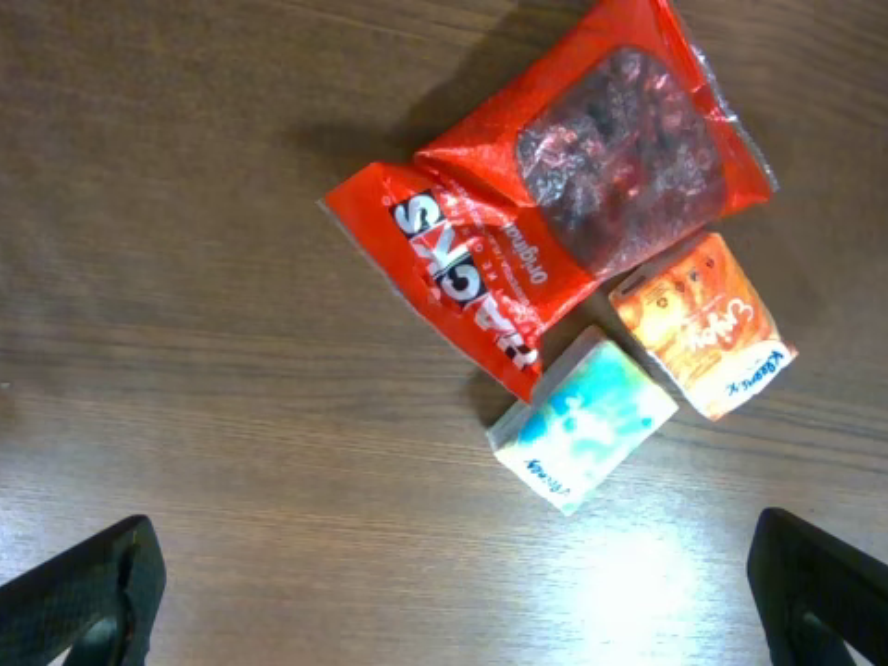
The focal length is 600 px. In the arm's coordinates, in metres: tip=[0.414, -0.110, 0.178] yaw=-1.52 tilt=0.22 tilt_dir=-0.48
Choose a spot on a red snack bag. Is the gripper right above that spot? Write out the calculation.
Red snack bag: at (604, 156)
Going straight down, the gripper lands at: (415, 319)
Offset right in the image ≈ 0.074 m
Offset up in the image ≈ 0.064 m
Image right, in the arm's axes = (cos(yaw), sin(yaw)) = (cos(-1.52), sin(-1.52)) = (0.051, -0.999)
Image up, in the arm's axes = (-sin(yaw), cos(yaw)) = (0.999, 0.051)
Move = offset right · image right + offset up · image up = 0.074 · (0.051, -0.999) + 0.064 · (0.999, 0.051) = (0.068, -0.071) m
Goal = tip + move = (0.414, -0.110) + (0.068, -0.071) = (0.482, -0.181) m
Length of the move = √(0.068² + (-0.071)²) = 0.098 m
Lined up (within 0.02 m)? 0.098 ≥ 0.02, so no
